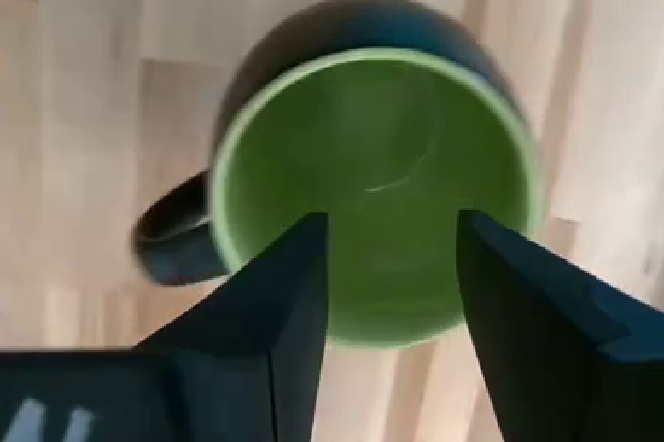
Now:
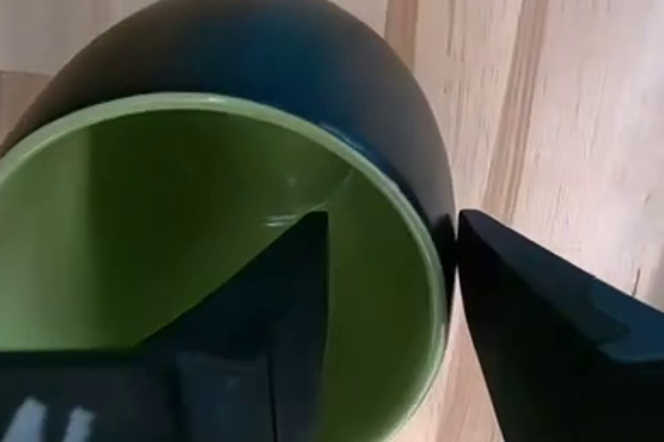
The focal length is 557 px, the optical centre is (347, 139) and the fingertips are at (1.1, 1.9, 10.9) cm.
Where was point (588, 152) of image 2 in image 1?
[615, 141]
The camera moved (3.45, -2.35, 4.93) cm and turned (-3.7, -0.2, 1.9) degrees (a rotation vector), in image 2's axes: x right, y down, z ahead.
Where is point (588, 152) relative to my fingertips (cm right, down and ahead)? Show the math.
In image 1: (615, 141)
Lens distortion: small
With the camera's turn undone = (615, 141) rotated by (3.7, 0.2, -1.9) degrees = (617, 96)
Disparity in y = 96 - 152 = -56 px
Pixels from centre = 96 - 139 = -43 px
Depth = (focal length * move down - pixels from centre * move ahead) / disparity = (557 * (-2.35) - (-43) * 4.93) / (-56) = (-1308.95 - (-211.99)) / (-56) = -1096.96 / (-56) = 19.6 cm
Right of the camera = (x - centre x) * depth / focal length = (588 - 347) * 19.6 / 557 = 8.5 cm
Down from the camera = (y - centre y) * depth / focal length = (152 - 139) * 19.6 / 557 = 0.5 cm
Offset = (right, down, depth) - fingertips = (8.5, 0.5, 19.6) - (1.1, 1.9, 10.9) = (7.4, -1.4, 8.7) cm
Would the fingertips close on that exact spot? no
